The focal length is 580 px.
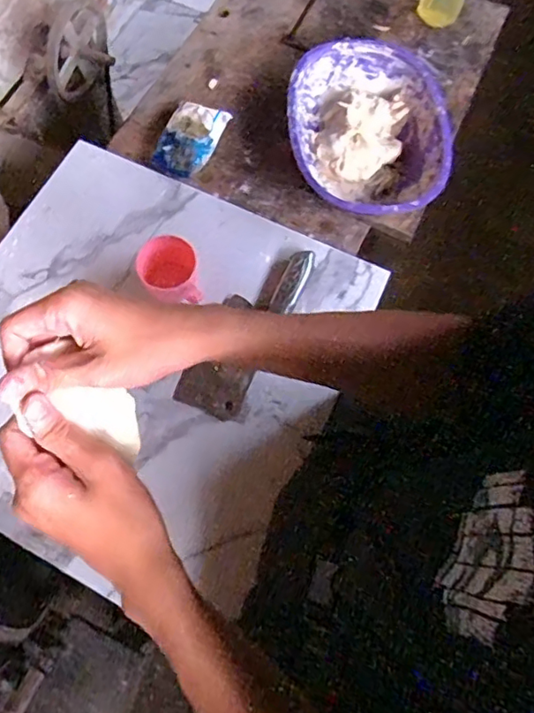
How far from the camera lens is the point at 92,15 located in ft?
3.570

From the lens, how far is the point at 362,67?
2.886 feet

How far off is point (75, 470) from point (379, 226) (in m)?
0.612

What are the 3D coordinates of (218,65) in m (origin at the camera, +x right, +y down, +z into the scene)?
(-0.082, -0.493, 0.910)

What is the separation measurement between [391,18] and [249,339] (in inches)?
34.50

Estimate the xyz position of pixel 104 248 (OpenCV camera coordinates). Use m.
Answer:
(-0.229, -0.153, 0.781)

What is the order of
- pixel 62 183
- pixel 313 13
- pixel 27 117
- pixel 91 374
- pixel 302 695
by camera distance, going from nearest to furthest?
pixel 91 374 < pixel 302 695 < pixel 62 183 < pixel 313 13 < pixel 27 117

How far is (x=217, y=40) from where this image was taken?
92.8cm

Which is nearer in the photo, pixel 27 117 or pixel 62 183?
pixel 62 183

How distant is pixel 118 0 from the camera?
2.002 m

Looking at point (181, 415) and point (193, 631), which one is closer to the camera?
point (193, 631)

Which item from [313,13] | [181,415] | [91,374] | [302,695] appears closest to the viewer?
[91,374]

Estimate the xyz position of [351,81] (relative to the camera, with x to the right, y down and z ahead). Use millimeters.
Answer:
(137, -445, 889)

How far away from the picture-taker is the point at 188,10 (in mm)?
2199

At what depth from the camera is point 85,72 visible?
1.110m

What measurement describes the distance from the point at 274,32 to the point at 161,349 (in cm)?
81.0

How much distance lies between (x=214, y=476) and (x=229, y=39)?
72.4 cm

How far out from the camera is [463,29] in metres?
0.974

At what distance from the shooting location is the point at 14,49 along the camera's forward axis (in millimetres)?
1005

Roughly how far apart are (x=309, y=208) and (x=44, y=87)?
669mm

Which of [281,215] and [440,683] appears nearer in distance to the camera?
[440,683]

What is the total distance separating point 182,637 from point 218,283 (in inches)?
18.50

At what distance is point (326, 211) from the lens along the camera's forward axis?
83.9 cm
